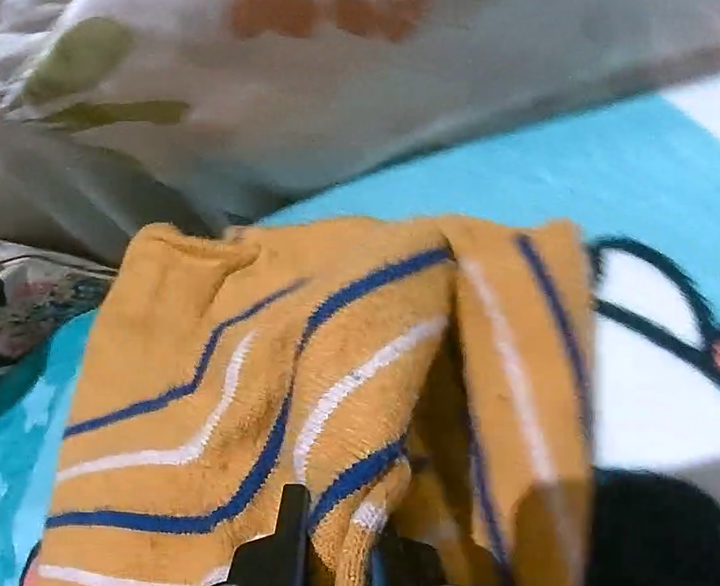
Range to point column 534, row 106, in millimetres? 216 millimetres.
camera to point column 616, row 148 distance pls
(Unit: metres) 0.197 metres.
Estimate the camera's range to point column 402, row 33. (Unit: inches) 7.1 inches.
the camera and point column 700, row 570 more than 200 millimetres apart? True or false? False.
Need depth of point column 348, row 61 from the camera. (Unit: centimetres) 19.3 centimetres.
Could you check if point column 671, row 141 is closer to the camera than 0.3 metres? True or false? True.
